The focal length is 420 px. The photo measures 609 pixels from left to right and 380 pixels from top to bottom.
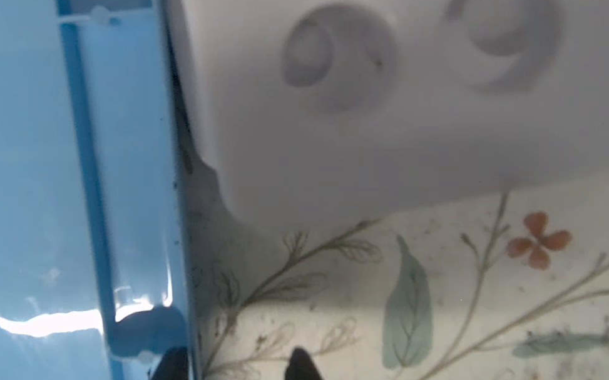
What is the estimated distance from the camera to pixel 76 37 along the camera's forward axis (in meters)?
0.084

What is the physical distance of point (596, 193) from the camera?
0.115 metres

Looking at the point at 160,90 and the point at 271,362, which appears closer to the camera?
the point at 160,90

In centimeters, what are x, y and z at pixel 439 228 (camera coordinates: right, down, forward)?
(3.2, 0.8, 11.3)

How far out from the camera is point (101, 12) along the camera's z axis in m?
0.082

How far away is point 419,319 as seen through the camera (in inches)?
4.73

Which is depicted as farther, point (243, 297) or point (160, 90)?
point (243, 297)

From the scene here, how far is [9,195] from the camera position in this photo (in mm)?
92

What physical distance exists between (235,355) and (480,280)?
66 millimetres

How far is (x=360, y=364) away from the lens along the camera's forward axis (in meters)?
0.123

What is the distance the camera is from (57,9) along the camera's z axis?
80mm

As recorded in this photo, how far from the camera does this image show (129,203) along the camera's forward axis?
99 mm

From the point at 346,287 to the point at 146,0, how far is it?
8.2 cm

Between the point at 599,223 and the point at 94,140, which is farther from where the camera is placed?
the point at 599,223

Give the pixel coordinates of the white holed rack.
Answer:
[504,26]

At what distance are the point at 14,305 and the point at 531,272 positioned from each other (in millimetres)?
131

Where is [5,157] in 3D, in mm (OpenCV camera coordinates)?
(-70, -7, 89)

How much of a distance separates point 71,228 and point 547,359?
0.416 ft
